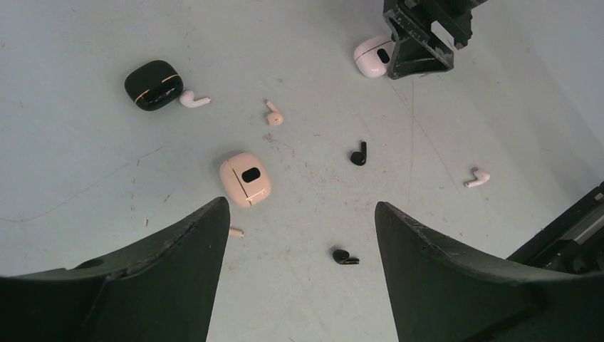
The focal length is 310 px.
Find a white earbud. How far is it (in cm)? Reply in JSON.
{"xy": [187, 100], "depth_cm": 32.8}
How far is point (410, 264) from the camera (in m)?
0.103
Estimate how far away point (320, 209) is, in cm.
34.0
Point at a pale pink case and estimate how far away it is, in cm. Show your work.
Pixel: (244, 176)
Endpoints: (234, 157), (257, 202)
Apparent span = √((257 − 234)² + (202 − 157)²) = 51 px
Actual span ≈ 5.1 cm
Distance from the camera = focal length × actual span / apparent span = 310 × 5.1 / 51 = 31.0 cm
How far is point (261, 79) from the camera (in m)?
0.356
